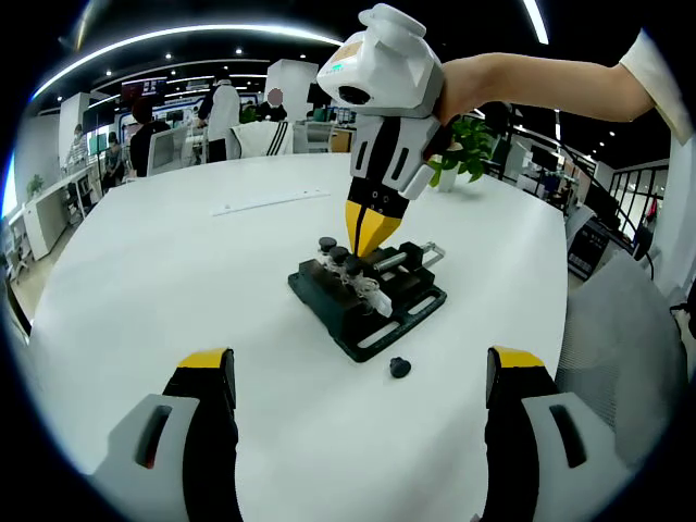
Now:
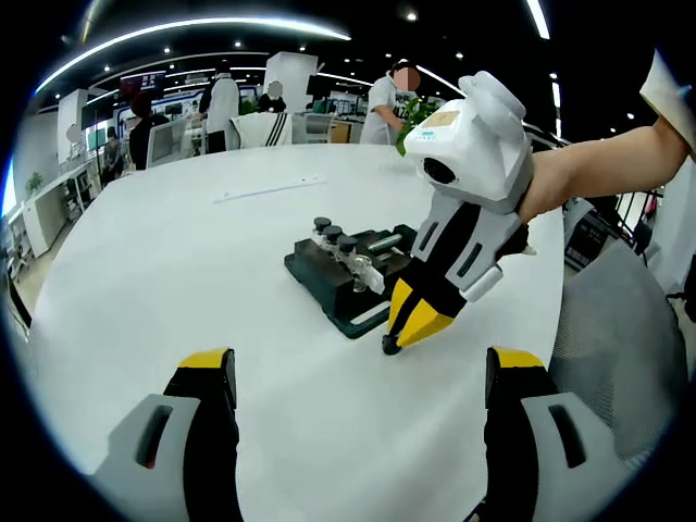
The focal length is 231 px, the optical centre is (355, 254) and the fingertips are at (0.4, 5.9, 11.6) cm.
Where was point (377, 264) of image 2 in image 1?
[385, 287]
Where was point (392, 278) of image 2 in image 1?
[399, 299]
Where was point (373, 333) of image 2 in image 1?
[380, 356]
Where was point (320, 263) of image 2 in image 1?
[325, 285]
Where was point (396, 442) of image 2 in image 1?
[397, 450]
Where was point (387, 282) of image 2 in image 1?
[395, 303]
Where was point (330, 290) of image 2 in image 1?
[336, 314]
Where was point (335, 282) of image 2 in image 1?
[342, 305]
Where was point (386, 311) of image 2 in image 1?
[393, 333]
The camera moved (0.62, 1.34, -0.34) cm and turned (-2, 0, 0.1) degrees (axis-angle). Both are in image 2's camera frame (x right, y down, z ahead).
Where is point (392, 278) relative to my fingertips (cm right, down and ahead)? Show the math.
Same point in image 1: (399, 299)
Lens distortion: small
Corrected for the turn = (399, 299) rotated by (2, 0, -0.1) degrees = (399, 291)
Shift in y = 291 − 278 = 13 px
Pixels from centre = 291 − 254 = 37 px
Depth = (focal length × move down − pixels from centre × move ahead) ÷ shift = (231 × 1.34 − 37 × (-0.34)) ÷ 13 = (309.54 − (-12.58)) ÷ 13 = 322.12 ÷ 13 = 24.8 cm
Right of the camera = (x − centre x) × depth ÷ focal length = (392 − 355) × 24.8 ÷ 231 = 4.0 cm
Down from the camera = (y − centre y) × depth ÷ focal length = (278 − 254) × 24.8 ÷ 231 = 2.6 cm
Offset = (right, down, depth) − fingertips = (4.0, 2.6, 24.8) − (0.4, 5.9, 11.6) = (3.6, -3.3, 13.2) cm
Between the fingers? no
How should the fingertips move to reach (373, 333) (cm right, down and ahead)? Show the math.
Same point in image 1: (380, 356)
Lens distortion: too large to triangulate
Depth by eye ≈ 21.0 cm
Right of the camera ≈ 1.7 cm
Down from the camera ≈ 7.5 cm
Offset = (right, down, depth) − fingertips = (1.7, 7.5, 21.0) − (0.4, 5.9, 11.6) = (1.3, 1.6, 9.4) cm
Between the fingers? no
